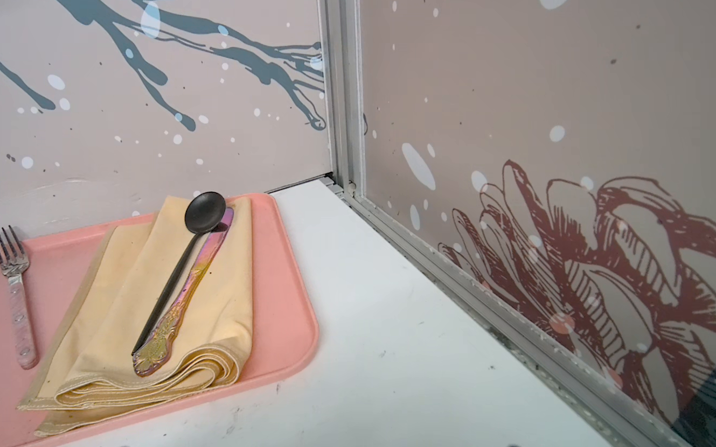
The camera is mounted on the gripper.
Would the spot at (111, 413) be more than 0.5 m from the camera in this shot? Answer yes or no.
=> no
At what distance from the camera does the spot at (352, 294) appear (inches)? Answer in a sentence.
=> The distance between the lens and the spot at (352, 294) is 12.2 in.
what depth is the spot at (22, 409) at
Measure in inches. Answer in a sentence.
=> Along the camera's viewing axis, the spot at (22, 409) is 8.2 in out.
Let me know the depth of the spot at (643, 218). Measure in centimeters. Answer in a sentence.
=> In camera coordinates, the spot at (643, 218) has a depth of 24.1 cm.
